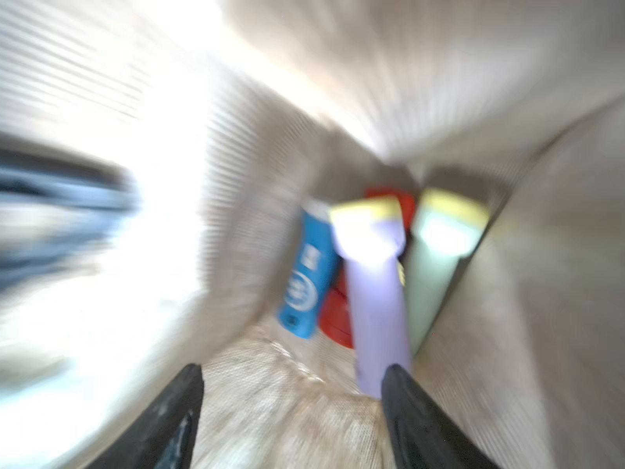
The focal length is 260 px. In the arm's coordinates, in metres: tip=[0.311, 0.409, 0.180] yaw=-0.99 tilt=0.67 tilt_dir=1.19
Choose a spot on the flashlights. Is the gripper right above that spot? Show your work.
Flashlights: at (374, 292)
Where the gripper would land: (352, 323)
Error right in the image ~ 0.015 m
Error up in the image ~ 0.021 m
Image right, in the arm's axes = (cos(yaw), sin(yaw)) = (cos(-0.99), sin(-0.99)) = (0.549, -0.836)
Image up, in the arm's axes = (-sin(yaw), cos(yaw)) = (0.836, 0.549)
Move = error right * image right + error up * image up = 0.015 * (0.549, -0.836) + 0.021 * (0.836, 0.549) = (0.026, -0.001) m
Goal = tip + move = (0.311, 0.409) + (0.026, -0.001) = (0.337, 0.408) m
Length of the move = sqrt(0.026**2 + (-0.001)**2) = 0.026 m
Lined up (within 0.02 m)? 0.026 >= 0.02, so no
